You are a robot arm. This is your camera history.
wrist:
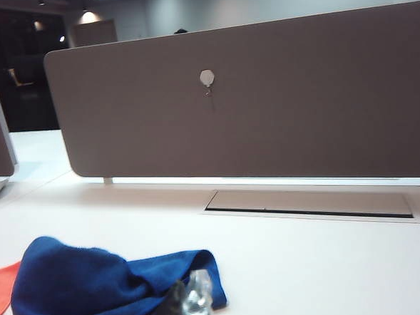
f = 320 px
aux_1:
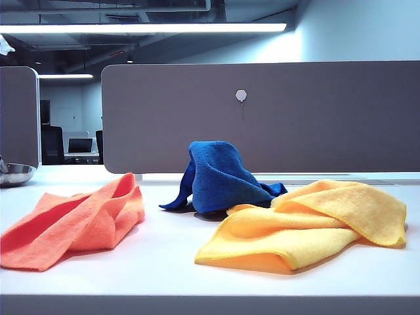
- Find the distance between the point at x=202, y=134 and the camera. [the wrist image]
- Approximately 73.9 cm
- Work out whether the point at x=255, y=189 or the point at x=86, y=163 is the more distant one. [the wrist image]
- The point at x=86, y=163
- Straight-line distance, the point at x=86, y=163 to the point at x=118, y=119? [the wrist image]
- Approximately 17.0 cm
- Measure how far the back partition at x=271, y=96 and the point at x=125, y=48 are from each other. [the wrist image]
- Approximately 33.8 cm
